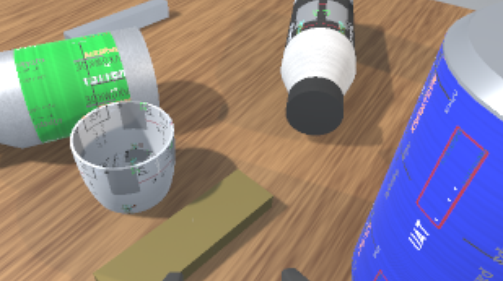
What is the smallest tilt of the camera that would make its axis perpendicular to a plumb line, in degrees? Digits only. 43
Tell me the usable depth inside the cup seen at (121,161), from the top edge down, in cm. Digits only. 3.0
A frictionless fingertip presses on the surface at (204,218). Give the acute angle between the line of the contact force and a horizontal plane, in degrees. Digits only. 90
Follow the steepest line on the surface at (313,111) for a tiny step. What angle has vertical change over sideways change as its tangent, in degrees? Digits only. 90
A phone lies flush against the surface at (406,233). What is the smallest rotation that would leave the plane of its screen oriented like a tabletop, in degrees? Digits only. 90
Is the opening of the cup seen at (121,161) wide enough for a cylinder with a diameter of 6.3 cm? no
